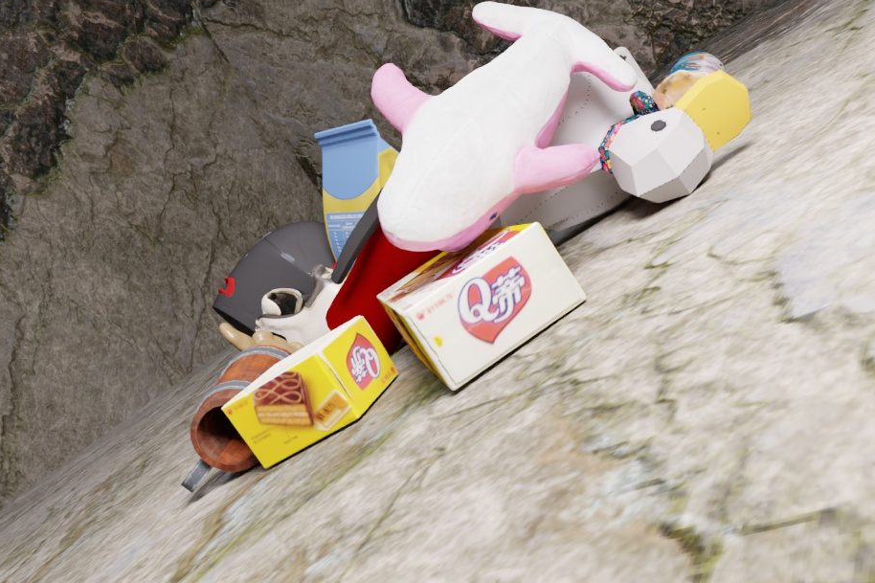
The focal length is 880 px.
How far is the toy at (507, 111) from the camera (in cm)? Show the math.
Opposite edges: (371, 86), (639, 87)
Physical size ≈ 20.9 cm
Apparent size = √((639 - 371)² + (87 - 86)²) = 268 px
Depth = focal length · physical size / apparent size = 880 · 20.9 / 268 = 68.6 cm
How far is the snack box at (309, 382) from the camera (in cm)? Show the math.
Opposite edges: (239, 435), (386, 351)
Physical size ≈ 13.5 cm
Apparent size = √((386 - 239)² + (435 - 351)²) = 169 px
Depth = focal length · physical size / apparent size = 880 · 13.5 / 169 = 70.3 cm
